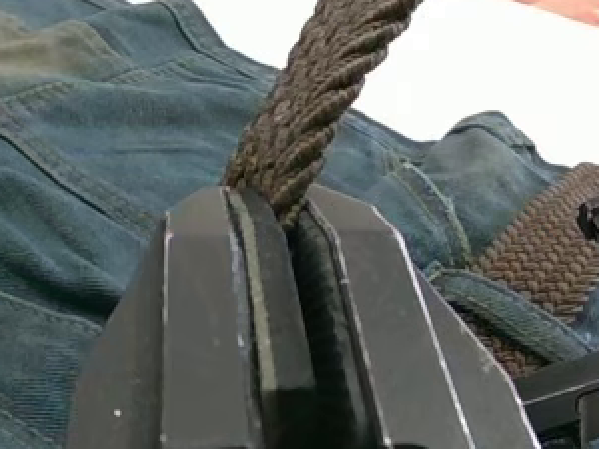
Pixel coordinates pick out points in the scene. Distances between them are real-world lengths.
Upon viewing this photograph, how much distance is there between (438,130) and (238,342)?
373mm

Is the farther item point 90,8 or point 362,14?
point 90,8

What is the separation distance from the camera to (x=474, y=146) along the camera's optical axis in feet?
1.11

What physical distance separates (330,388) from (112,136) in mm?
283

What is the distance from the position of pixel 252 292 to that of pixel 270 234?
0.39 inches

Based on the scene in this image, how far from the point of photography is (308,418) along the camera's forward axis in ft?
0.21

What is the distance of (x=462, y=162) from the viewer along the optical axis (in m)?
0.33

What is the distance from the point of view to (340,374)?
0.06m

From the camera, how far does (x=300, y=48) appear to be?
9.9cm

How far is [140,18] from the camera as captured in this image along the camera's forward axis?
0.42m

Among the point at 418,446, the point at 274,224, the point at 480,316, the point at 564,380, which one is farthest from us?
the point at 480,316

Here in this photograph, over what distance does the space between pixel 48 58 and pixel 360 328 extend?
33.7 cm

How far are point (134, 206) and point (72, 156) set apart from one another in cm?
4.3

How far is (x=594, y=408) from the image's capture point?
155 mm

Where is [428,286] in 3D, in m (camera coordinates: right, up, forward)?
(0.011, -0.005, 0.071)

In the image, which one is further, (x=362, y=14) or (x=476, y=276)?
(x=476, y=276)

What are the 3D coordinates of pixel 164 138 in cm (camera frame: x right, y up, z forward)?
(-6.0, 3.8, 34.1)

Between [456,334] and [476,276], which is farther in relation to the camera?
[476,276]

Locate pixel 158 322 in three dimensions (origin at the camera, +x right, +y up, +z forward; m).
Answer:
(-0.012, -0.008, 0.064)

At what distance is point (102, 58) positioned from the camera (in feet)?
1.25

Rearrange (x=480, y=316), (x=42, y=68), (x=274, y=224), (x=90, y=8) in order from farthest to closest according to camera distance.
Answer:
(x=90, y=8) > (x=42, y=68) > (x=480, y=316) > (x=274, y=224)

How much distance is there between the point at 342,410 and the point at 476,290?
18.6 cm

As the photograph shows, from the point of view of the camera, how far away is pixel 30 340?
0.21 meters
